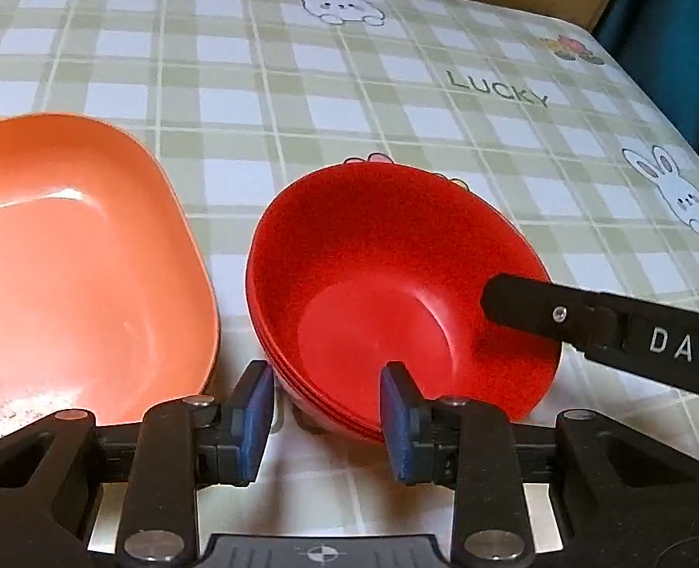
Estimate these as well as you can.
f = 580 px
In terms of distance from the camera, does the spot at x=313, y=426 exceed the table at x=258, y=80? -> No.
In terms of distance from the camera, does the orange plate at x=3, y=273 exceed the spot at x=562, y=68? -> No.
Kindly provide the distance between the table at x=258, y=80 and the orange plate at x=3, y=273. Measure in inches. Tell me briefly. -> Straight-line distance, the table at x=258, y=80 to the orange plate at x=3, y=273: 8.0 inches.
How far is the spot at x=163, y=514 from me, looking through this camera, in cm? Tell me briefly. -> The spot at x=163, y=514 has a depth from the camera of 6.8 centimeters.
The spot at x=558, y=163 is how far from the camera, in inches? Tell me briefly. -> The camera sees the spot at x=558, y=163 at a depth of 15.0 inches.
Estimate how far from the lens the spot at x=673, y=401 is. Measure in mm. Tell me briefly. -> Seen from the camera, the spot at x=673, y=401 lies at a depth of 278 millimeters.
